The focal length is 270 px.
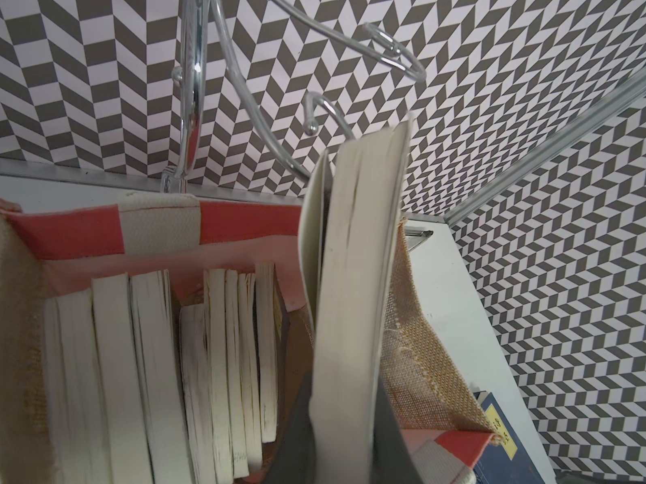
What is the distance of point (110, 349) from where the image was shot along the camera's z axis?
0.152 m

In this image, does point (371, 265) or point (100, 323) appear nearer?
point (371, 265)

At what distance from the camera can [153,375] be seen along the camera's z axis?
157 millimetres

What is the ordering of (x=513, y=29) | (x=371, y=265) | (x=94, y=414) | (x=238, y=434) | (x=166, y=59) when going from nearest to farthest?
(x=371, y=265)
(x=94, y=414)
(x=238, y=434)
(x=166, y=59)
(x=513, y=29)

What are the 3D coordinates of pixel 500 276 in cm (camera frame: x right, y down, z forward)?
(48.4, 9.0, 76.6)

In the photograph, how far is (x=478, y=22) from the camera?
37.0 cm

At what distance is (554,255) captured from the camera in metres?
0.665

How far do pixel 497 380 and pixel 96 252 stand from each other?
801mm

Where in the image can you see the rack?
(191,104)

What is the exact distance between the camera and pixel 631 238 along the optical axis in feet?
1.839

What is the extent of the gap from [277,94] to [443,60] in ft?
0.792

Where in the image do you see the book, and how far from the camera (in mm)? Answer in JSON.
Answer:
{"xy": [359, 252], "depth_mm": 71}

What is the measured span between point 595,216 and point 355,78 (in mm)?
599

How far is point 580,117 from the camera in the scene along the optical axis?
616 mm

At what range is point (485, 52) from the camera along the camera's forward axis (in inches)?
16.12

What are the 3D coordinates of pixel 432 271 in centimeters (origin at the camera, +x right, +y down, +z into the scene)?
(29.2, 7.5, 74.4)

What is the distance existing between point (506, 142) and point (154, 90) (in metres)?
0.687

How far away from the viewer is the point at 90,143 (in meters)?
0.363

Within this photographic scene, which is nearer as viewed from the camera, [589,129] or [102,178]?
[102,178]
